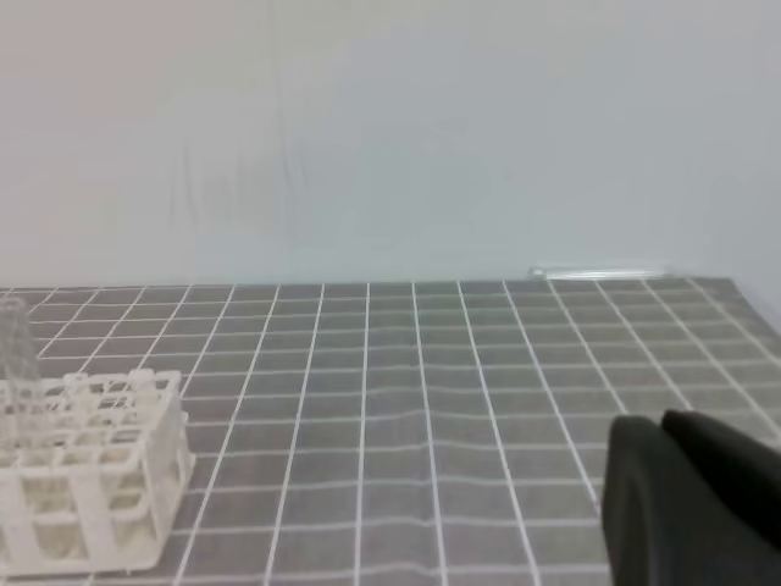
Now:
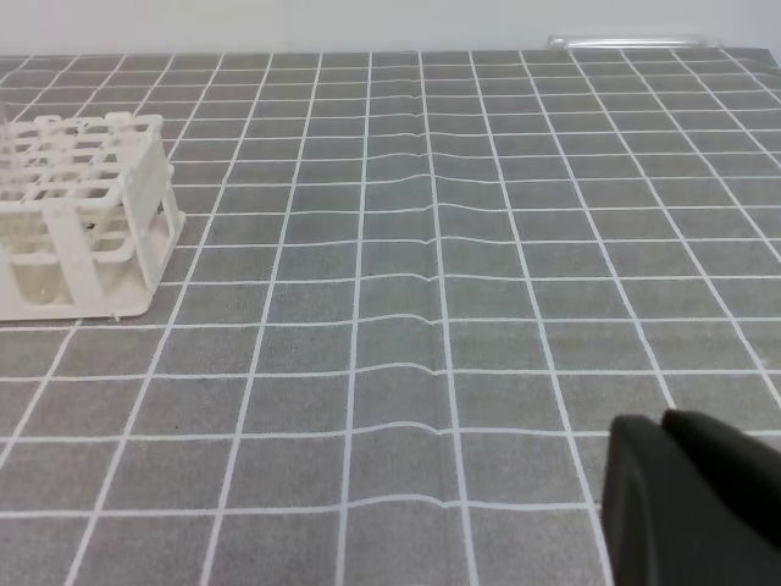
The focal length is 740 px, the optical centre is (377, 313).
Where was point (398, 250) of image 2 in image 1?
[396, 492]
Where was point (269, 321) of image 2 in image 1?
[273, 571]
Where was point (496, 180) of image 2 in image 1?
[486, 415]
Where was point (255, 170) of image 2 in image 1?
[262, 406]
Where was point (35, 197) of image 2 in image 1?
[63, 461]
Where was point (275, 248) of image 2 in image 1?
[279, 490]
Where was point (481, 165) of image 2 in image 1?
[472, 400]
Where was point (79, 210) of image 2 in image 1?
[103, 475]
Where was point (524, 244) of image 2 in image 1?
[516, 486]
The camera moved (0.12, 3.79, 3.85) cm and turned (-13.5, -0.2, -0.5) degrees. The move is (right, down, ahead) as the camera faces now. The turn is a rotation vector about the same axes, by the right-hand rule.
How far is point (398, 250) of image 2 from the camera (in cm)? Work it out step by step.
Same point in image 1: (396, 492)
Lens distortion: small
With the camera's turn undone = (396, 492) rotated by (13.5, 0.2, 0.5) degrees = (397, 314)
Parallax in y = 314 - 250 = 64 px
Pixels from centre = 314 - 313 = 1 px
Depth = (focal length * move down - pixels from centre * move ahead) / parallax = (740 * 3.79 - 1 * 3.85) / 64 = (2804.6 - 3.85) / 64 = 2800.75 / 64 = 43.8 cm
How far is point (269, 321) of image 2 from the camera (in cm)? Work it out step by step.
Same point in image 1: (273, 571)
Lens distortion: small
With the camera's turn undone = (273, 571) rotated by (13.5, 0.2, 0.5) degrees = (279, 386)
Parallax in y = 386 - 321 = 65 px
Pixels from centre = 386 - 313 = 73 px
Depth = (focal length * move down - pixels from centre * move ahead) / parallax = (740 * 3.79 - 73 * 3.85) / 65 = (2804.6 - 281.05) / 65 = 2523.55 / 65 = 38.8 cm
